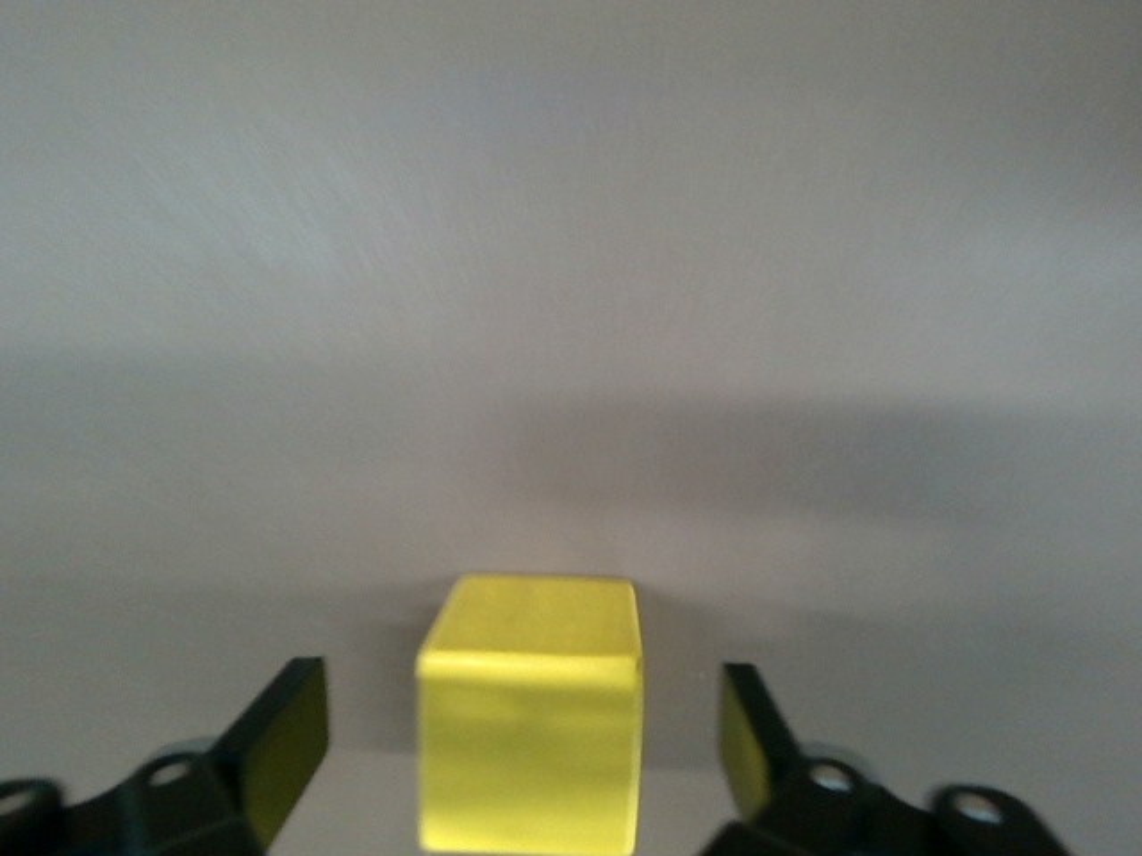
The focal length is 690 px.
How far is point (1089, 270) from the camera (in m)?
0.184
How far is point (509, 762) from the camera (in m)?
0.153
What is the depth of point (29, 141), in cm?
18.5
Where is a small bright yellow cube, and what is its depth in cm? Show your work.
Location: (529, 664)
Endpoints: (418, 715), (641, 715)
Size in the image = 641 - 418 = 223 px
Physical size ≈ 4.9 cm
Distance = focal length * physical size / size in the image = 690 * 4.9 / 223 = 15.2 cm
